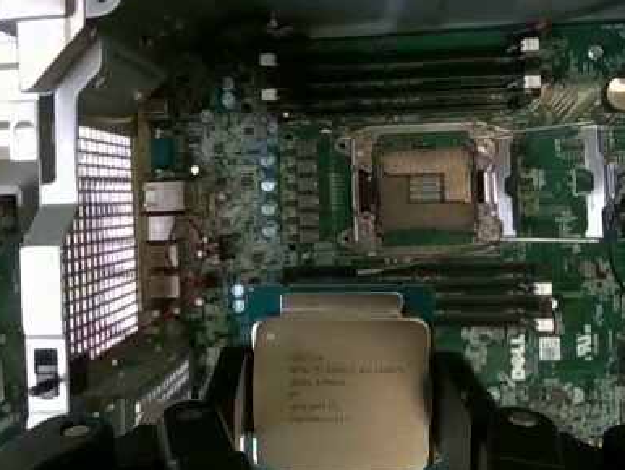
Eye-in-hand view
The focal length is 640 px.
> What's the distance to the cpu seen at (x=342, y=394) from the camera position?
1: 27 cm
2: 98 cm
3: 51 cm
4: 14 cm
4
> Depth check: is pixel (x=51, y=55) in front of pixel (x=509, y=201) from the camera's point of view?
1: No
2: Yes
2
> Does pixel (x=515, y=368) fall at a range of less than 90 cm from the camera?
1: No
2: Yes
2
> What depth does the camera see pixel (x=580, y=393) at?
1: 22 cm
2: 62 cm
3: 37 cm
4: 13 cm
3
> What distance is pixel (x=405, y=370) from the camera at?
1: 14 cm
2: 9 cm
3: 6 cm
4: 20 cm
1
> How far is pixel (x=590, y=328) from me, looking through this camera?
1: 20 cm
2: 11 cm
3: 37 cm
3
